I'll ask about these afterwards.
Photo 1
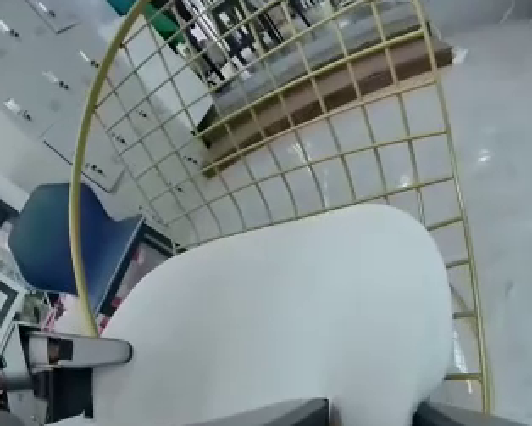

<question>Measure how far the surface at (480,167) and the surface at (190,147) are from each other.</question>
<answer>184 centimetres</answer>
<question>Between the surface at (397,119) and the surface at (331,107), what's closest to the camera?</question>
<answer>the surface at (397,119)</answer>
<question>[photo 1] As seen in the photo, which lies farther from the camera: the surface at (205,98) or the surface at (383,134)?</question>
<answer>the surface at (205,98)</answer>
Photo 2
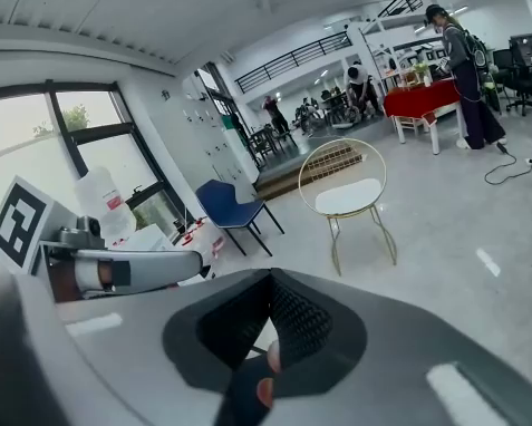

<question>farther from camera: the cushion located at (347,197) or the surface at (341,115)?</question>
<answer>the surface at (341,115)</answer>
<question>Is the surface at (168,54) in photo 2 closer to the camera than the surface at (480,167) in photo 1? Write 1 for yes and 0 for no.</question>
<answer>0</answer>
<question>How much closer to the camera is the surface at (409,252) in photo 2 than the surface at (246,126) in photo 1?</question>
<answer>105 centimetres</answer>
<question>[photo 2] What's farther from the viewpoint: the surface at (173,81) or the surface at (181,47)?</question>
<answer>the surface at (173,81)</answer>
